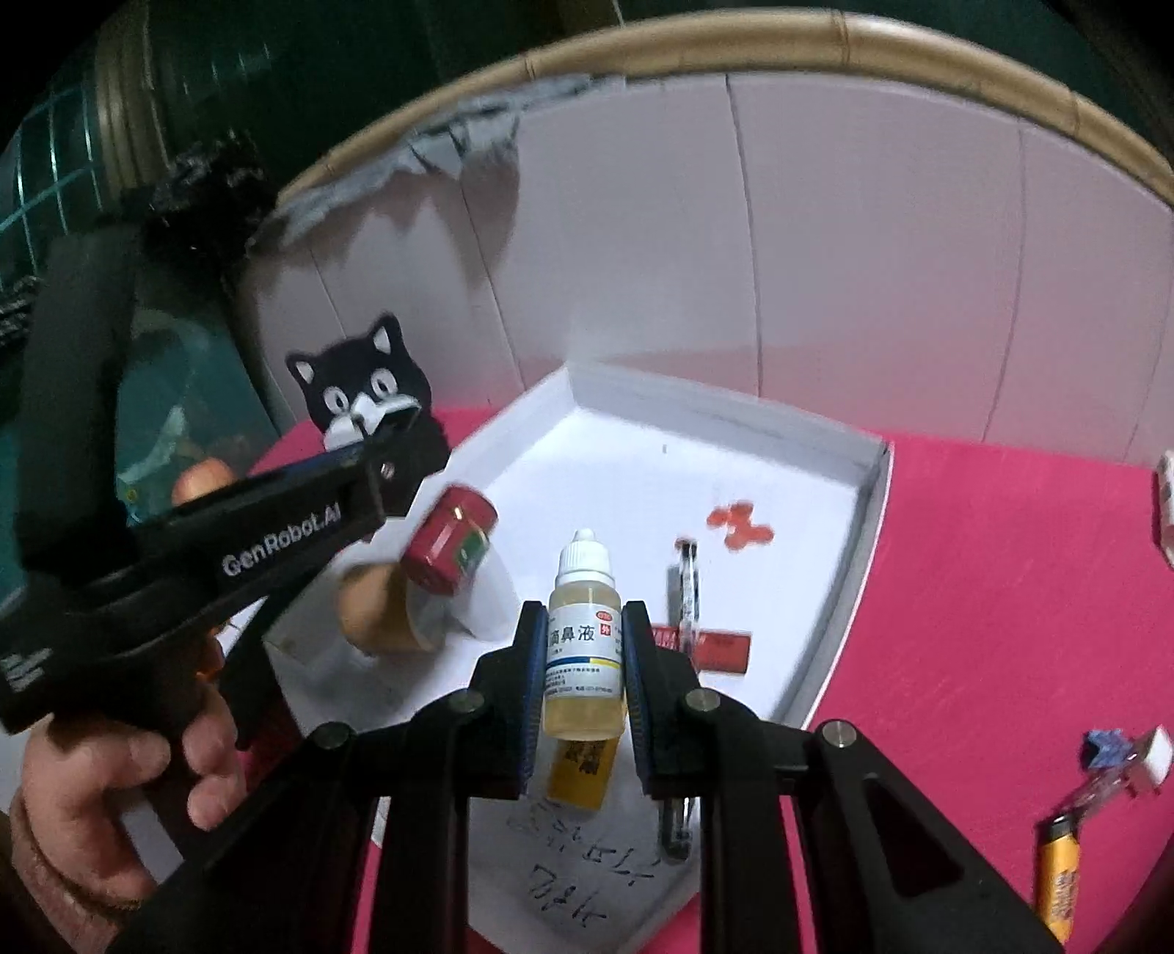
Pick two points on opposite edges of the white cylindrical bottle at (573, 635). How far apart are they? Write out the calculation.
True size: about 1.9 cm
Edges: (547, 635), (621, 635)
Size in pixels = 621 - 547 = 74 px
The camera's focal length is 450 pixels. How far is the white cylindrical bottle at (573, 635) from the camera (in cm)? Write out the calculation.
Distance = focal length * true size / size in pixels = 450 * 1.9 / 74 = 11.6 cm
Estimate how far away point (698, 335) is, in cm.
29.8
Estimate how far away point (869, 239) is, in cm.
20.3
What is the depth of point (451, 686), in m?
0.215
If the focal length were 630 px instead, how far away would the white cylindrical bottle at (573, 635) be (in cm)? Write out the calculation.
Distance = focal length * true size / size in pixels = 630 * 1.9 / 74 = 16.2 cm
